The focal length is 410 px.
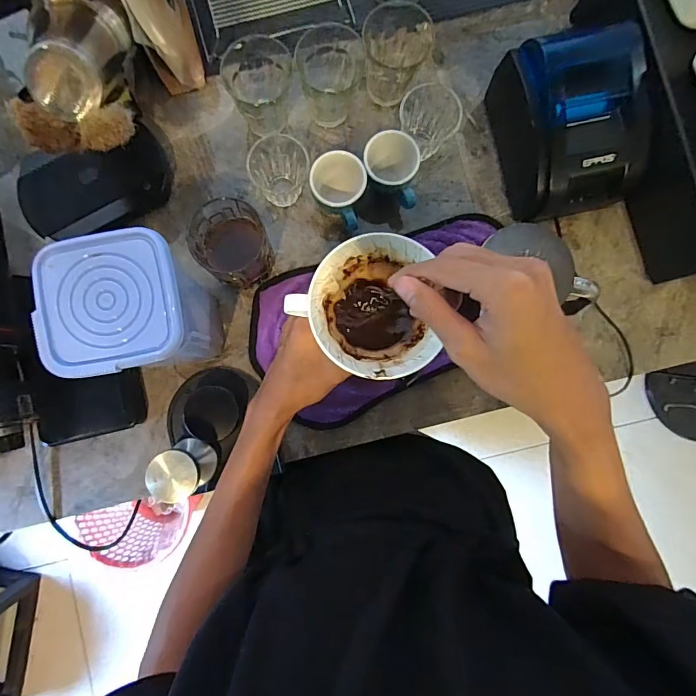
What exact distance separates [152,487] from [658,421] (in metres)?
1.68

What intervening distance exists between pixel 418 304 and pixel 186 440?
1.148ft

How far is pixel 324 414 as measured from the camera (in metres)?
0.49

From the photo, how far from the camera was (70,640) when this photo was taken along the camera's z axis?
1308 mm

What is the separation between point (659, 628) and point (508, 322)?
0.22m

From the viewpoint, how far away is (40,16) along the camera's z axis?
0.37 metres

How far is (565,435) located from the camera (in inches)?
9.89

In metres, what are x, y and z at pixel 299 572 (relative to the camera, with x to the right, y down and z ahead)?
(-0.040, 0.179, 0.325)

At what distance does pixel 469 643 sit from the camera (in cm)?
25.3

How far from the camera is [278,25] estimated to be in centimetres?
48.2

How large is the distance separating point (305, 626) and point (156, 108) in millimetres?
586

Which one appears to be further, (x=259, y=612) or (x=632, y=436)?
(x=632, y=436)

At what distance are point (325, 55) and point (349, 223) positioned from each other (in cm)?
22.0

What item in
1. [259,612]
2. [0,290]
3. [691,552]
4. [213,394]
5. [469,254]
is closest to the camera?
[469,254]

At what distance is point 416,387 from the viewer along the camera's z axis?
1.645 ft

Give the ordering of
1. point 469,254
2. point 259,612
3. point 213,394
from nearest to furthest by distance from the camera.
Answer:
point 469,254, point 259,612, point 213,394

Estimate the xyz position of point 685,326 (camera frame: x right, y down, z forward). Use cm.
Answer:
(41.2, -2.7, 53.7)

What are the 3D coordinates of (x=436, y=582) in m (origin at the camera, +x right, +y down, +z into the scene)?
(0.060, 0.164, 0.291)

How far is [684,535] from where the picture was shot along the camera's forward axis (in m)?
1.56

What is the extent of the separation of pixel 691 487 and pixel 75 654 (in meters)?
2.19

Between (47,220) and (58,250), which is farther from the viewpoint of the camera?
(47,220)

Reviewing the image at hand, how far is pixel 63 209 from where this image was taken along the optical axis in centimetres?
47.3
